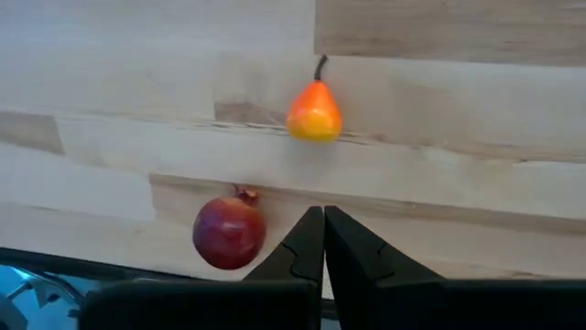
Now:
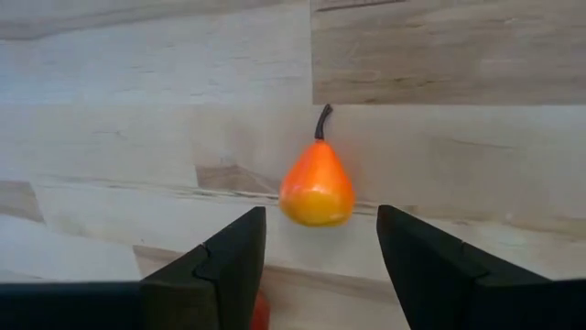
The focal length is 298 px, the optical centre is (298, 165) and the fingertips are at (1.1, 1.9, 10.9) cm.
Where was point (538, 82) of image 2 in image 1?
[468, 45]
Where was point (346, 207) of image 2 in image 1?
[336, 129]
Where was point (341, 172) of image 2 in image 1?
[333, 104]
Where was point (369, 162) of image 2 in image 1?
[352, 101]
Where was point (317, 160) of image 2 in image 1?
[316, 94]
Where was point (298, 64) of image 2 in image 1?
[304, 22]
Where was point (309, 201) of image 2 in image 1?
[310, 119]
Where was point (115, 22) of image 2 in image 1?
out of view
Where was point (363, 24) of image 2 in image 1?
out of view
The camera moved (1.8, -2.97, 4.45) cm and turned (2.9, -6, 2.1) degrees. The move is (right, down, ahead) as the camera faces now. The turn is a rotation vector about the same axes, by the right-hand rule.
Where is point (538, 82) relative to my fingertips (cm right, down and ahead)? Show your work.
In image 1: (468, 45)
Lens distortion: small
With the camera's turn undone = (468, 45) rotated by (-2.9, 6, -2.1) degrees = (503, 48)
Shift in x = 503 − 538 = -35 px
Pixels from centre = 503 − 298 = 205 px
Depth = (focal length × move right − pixels from centre × move ahead) / shift = (298 × 1.8 − 205 × 4.45) / (-35) = (536.4 − 912.25) / (-35) = -375.85 / (-35) = 10.7 cm
Right of the camera = (x − centre x) × depth / focal length = (538 − 298) × 10.7 / 298 = 8.6 cm
Down from the camera = (y − centre y) × depth / focal length = (82 − 165) × 10.7 / 298 = -3.0 cm
From the fingertips = (right, down, depth) − fingertips = (8.6, -3.0, 10.7) − (1.1, 1.9, 10.9) = (7.5, -4.9, -0.2) cm
Between the fingers? no
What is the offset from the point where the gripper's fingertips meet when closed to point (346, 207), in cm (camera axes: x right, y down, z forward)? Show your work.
In image 1: (336, 129)
Lens distortion: small
With the camera's turn undone = (336, 129) rotated by (-2.9, 6, -2.1) degrees = (367, 142)
Shift in y = 142 − 207 = -65 px
Pixels from centre = 142 − 165 = -23 px
Depth = (focal length × move down − pixels from centre × move ahead) / shift = (298 × (-2.97) − (-23) × 4.45) / (-65) = (-885.06 − (-102.35)) / (-65) = -782.71 / (-65) = 12.0 cm
Right of the camera = (x − centre x) × depth / focal length = (346 − 298) × 12.0 / 298 = 1.9 cm
Down from the camera = (y − centre y) × depth / focal length = (207 − 165) × 12.0 / 298 = 1.7 cm
From the fingertips = (right, down, depth) − fingertips = (1.9, 1.7, 12.0) − (1.1, 1.9, 10.9) = (0.8, -0.2, 1.1) cm
Between the fingers? maybe
